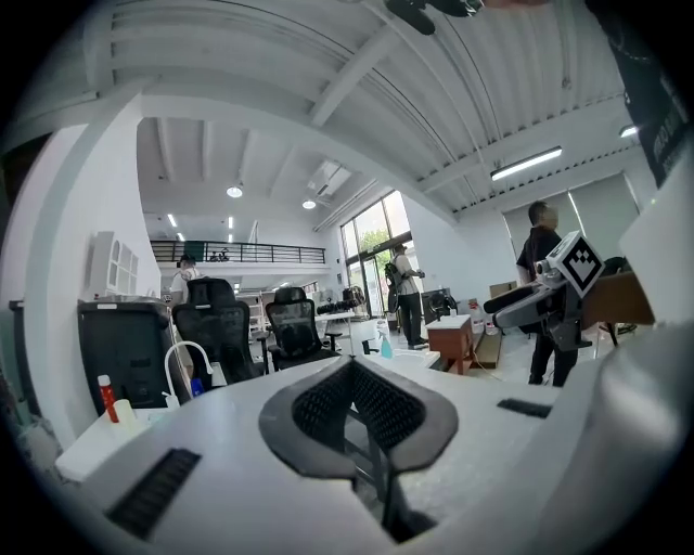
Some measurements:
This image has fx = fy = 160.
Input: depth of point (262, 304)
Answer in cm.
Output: Its depth is about 623.0 centimetres.
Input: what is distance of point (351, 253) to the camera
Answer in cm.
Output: It's roughly 700.6 centimetres from the lens.
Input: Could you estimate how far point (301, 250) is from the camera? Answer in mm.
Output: I'd say 7199 millimetres.
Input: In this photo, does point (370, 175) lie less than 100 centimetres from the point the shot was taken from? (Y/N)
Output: N.
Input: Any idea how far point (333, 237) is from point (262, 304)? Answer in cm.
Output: It's about 420.0 centimetres.
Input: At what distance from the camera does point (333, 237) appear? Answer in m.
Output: 7.367 metres from the camera.
